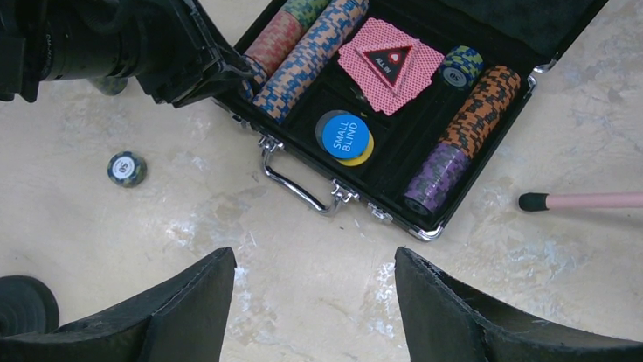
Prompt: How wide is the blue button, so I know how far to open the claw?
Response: Approximately 0.049 meters.

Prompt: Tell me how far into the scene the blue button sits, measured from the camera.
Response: Approximately 0.406 meters.

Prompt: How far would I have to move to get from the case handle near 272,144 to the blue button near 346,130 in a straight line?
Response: Approximately 0.080 meters.

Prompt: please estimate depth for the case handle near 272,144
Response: Approximately 0.400 meters.

